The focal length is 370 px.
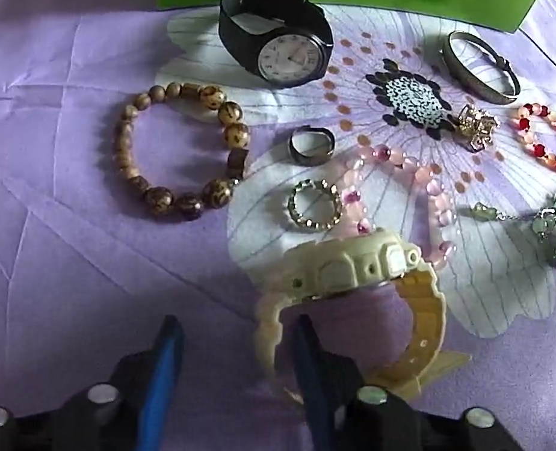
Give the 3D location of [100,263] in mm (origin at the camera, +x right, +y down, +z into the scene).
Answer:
(-67, 14, 129)

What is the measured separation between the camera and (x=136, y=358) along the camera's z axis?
9.2 cm

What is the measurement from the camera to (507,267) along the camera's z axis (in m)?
0.152

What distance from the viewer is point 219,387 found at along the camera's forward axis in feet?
0.391

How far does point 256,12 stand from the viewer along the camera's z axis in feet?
0.628

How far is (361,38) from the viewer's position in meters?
0.195

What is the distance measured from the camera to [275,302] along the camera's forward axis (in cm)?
10.4

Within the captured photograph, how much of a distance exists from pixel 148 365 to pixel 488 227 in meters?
0.158

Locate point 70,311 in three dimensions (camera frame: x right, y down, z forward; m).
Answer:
(-0.077, 0.032, 0.121)

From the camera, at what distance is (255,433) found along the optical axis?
11.4 centimetres

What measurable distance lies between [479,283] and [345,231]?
0.225 ft

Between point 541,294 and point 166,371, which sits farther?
point 541,294

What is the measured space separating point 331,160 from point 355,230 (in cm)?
3.3

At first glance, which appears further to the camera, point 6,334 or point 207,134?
point 207,134

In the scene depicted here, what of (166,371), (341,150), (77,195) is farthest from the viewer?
(341,150)

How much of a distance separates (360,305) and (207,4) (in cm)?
18.6

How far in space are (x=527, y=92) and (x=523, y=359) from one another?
0.587ft

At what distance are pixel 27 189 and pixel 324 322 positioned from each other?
13.7cm

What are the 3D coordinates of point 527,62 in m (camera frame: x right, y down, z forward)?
(0.200, -0.126, 0.221)

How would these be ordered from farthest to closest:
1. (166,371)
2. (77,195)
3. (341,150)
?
(341,150) → (77,195) → (166,371)

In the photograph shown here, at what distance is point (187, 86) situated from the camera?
0.514 ft

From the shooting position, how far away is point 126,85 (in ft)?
0.530

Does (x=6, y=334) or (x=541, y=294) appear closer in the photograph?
(x=6, y=334)
